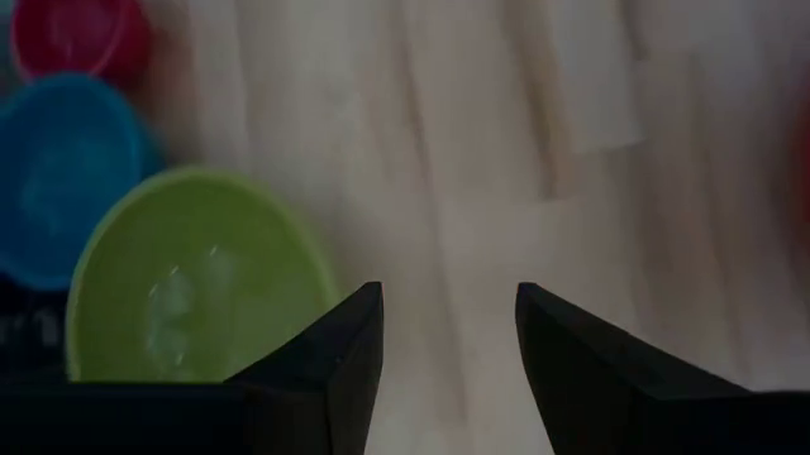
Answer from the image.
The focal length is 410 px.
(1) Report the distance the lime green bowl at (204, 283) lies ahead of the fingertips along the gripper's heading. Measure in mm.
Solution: ~188 mm.
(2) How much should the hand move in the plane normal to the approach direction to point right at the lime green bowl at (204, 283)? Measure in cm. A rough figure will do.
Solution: Left: 17 cm, down: 10 cm.
